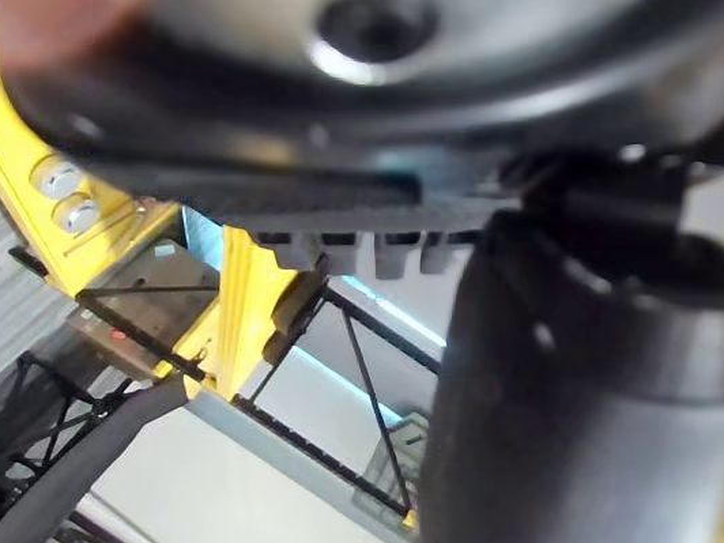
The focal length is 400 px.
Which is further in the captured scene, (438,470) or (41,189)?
(41,189)

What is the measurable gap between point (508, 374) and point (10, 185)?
107.8cm

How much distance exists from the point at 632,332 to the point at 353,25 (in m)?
0.044

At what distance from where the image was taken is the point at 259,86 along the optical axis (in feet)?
0.154

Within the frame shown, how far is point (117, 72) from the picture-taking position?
0.047 m

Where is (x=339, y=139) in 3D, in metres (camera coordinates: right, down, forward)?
(-0.003, -0.015, 0.050)

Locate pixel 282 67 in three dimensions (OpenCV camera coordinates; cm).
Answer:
(-0.8, -2.2, 4.6)

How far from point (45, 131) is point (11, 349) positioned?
1.846 m

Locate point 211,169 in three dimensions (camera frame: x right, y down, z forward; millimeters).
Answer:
(-19, -13, 55)

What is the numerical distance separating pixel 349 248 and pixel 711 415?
81mm

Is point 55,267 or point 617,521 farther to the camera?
point 55,267

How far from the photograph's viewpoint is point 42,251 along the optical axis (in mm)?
999

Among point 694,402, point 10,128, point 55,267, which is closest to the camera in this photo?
point 694,402

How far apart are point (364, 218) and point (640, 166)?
0.133 feet

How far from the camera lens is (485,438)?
0.051m

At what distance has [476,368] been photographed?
0.175ft

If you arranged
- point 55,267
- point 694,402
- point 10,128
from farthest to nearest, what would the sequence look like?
point 55,267 > point 10,128 > point 694,402

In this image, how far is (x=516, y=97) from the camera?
0.150 feet

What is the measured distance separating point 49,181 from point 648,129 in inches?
43.35

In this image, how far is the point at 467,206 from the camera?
0.064m

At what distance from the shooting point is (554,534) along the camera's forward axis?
0.046 metres

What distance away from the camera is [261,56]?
0.151ft

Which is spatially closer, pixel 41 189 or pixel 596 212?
pixel 596 212
